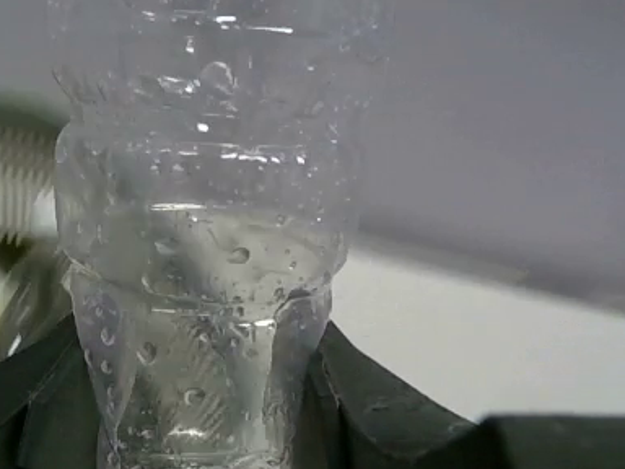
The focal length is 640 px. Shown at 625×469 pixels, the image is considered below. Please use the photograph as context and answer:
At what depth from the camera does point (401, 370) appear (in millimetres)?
672

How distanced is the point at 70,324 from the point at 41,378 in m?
0.026

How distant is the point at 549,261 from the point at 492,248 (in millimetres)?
80

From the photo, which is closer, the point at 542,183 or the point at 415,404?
the point at 415,404

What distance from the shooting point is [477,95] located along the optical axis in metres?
0.652

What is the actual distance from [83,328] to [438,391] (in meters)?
0.604

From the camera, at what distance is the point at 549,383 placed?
28.82 inches

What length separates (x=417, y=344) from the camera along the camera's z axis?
0.703m

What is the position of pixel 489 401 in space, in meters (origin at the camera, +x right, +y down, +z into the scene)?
(0.180, 0.173, 0.688)

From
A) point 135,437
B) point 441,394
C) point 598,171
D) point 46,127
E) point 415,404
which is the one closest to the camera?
point 415,404

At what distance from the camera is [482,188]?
2.454 feet

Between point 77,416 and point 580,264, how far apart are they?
839 mm

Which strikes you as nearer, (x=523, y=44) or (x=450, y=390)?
(x=523, y=44)

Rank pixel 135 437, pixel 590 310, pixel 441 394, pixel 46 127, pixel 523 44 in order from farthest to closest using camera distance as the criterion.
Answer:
pixel 590 310
pixel 441 394
pixel 523 44
pixel 46 127
pixel 135 437

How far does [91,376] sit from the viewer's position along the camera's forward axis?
0.110m

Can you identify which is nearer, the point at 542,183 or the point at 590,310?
the point at 542,183

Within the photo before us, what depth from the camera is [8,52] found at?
594 mm

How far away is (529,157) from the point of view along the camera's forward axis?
715 mm

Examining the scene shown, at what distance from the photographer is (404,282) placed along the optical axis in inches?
29.65

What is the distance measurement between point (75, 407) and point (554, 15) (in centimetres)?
59.3

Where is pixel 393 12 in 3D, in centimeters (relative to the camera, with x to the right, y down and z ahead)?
(6.9, -19.4, 57.3)

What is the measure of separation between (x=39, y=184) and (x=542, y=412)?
22.41 inches

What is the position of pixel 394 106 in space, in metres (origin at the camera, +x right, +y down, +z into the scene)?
(0.081, -0.128, 0.658)
